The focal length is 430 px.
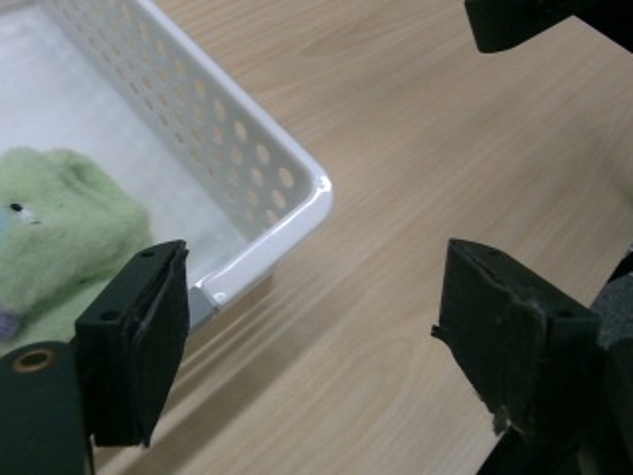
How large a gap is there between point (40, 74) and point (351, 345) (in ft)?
0.826

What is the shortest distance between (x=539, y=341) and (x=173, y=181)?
0.215 metres

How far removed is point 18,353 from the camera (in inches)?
2.55

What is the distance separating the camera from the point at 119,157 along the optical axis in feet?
0.796

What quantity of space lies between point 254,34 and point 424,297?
0.228 m

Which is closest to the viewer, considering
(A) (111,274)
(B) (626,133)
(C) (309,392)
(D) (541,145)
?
(A) (111,274)

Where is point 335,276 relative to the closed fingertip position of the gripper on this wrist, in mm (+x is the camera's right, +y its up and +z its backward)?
(9, -14, -125)

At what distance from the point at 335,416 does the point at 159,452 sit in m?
0.081

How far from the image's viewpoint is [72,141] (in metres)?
0.241

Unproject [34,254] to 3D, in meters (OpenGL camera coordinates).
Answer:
(-0.108, -0.006, -0.155)

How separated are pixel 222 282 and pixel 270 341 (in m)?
0.087

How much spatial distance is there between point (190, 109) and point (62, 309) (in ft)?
0.354

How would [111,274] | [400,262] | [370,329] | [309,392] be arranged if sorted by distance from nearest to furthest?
[111,274] → [309,392] → [370,329] → [400,262]

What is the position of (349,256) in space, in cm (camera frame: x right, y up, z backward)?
(1.8, -1.1, -24.7)

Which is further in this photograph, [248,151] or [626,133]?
[626,133]

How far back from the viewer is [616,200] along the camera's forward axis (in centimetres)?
31.8

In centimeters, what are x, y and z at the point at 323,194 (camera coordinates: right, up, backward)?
(0.2, 1.6, -16.0)

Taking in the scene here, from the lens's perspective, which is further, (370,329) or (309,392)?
(370,329)

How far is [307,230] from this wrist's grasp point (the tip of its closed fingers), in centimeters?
4.0

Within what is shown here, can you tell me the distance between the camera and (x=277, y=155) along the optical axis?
17.3 centimetres

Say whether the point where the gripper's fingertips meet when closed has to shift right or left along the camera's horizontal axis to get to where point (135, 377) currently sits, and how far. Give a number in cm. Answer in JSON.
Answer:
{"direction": "left", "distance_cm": 2.9}

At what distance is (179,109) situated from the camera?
0.214 metres

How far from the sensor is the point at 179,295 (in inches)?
3.49

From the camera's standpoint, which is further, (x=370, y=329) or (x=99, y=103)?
(x=99, y=103)

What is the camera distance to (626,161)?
0.340 meters

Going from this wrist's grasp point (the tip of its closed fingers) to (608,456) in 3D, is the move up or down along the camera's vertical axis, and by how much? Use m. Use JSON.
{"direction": "down", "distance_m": 0.024}

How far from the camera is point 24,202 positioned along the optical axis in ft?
0.537
